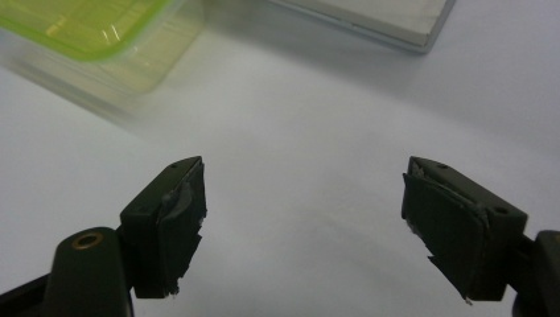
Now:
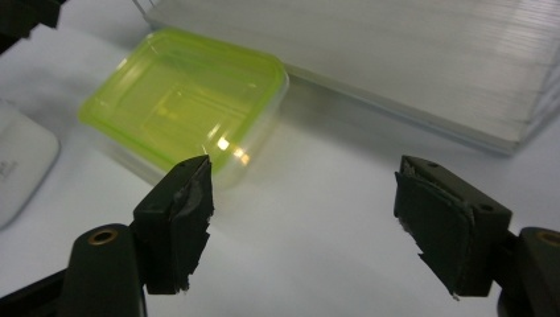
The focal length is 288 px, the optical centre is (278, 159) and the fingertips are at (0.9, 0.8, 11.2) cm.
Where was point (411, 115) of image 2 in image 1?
[335, 18]
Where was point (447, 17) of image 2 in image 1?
out of view
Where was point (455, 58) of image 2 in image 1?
out of view
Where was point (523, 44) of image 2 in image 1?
out of view
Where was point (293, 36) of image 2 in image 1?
out of view
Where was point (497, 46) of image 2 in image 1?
out of view
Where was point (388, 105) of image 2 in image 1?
[312, 7]
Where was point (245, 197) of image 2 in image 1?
[162, 100]
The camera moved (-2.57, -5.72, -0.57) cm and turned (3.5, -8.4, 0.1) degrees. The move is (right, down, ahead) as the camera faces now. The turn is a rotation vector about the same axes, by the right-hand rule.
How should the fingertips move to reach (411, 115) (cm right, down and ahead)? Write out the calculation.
Match in image 1: (335, 18)
Lens distortion: small
Corrected for the turn = (335, 18) rotated by (-3.5, 8.4, -0.1) degrees = (378, 34)
Shift in y = 34 - 115 = -81 px
Pixels from centre = 34 - 159 = -125 px
Depth = (focal length * move down - pixels from centre * move ahead) / shift = (288 * (-5.72) - (-125) * (-0.57)) / (-81) = (-1647.36 - 71.25) / (-81) = -1718.61 / (-81) = 21.2 cm
Right of the camera = (x - centre x) * depth / focal length = (411 - 278) * 21.2 / 288 = 9.8 cm
Down from the camera = (y - centre y) * depth / focal length = (115 - 159) * 21.2 / 288 = -3.2 cm
From the fingertips = (right, down, depth) - fingertips = (9.8, -3.2, 21.2) - (0.9, 0.8, 11.2) = (8.9, -4.0, 10.0) cm
Between the fingers? no
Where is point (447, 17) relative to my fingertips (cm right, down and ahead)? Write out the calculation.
Match in image 1: out of view, so can't triangulate
Depth by eye: about 23.1 cm
Right of the camera: about 13.7 cm
Down from the camera: about -11.5 cm
From the fingertips = (right, down, depth) - fingertips = (13.7, -11.5, 23.1) - (0.9, 0.8, 11.2) = (12.8, -12.3, 11.9) cm
Between the fingers? no
